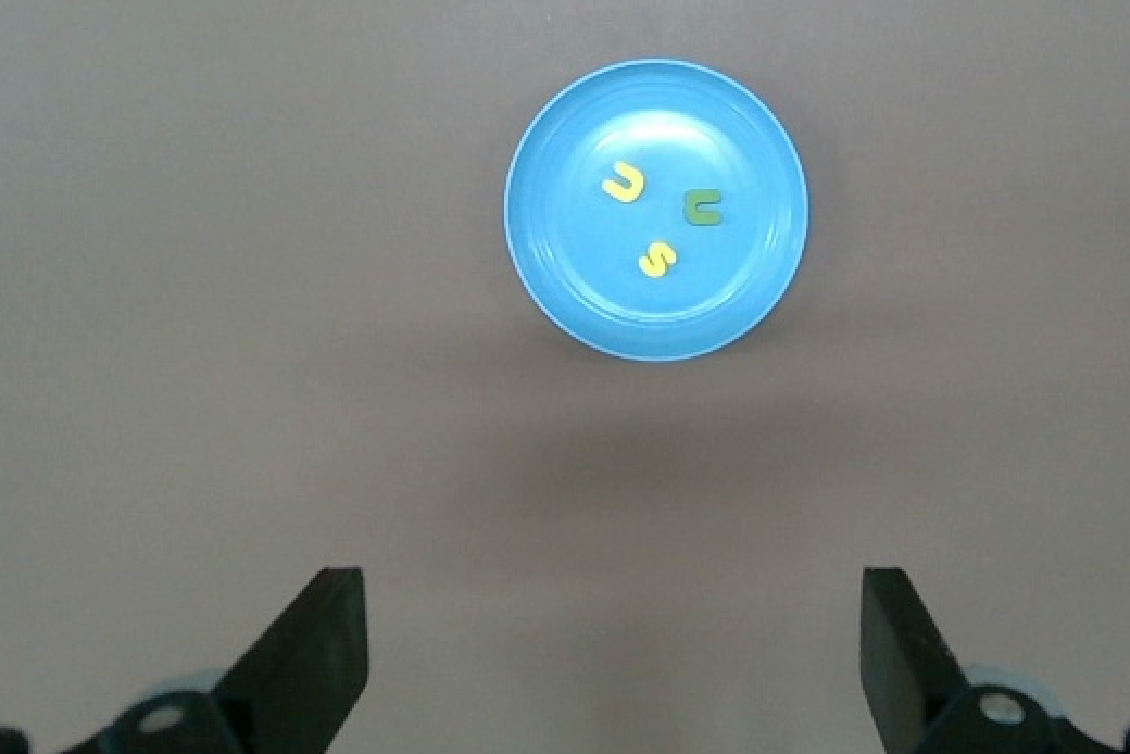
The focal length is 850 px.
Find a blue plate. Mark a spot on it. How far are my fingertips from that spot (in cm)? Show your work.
Where the fingertips would meet: at (616, 586), depth ≈ 16.4 cm
Blue plate: at (655, 198), depth ≈ 56.6 cm
Forward = object depth - fingertip depth = 56.6 - 16.4 = 40.2 cm
Right of the fingertips ≈ 0.1 cm
Down from the fingertips ≈ -10.9 cm
Distance = √(forward² + right² + down²) = √(40.2² + 0.1² + (-10.9)²) = 41.7 cm
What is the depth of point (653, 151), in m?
0.561
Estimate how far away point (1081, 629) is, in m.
0.625
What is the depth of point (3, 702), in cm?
62.7
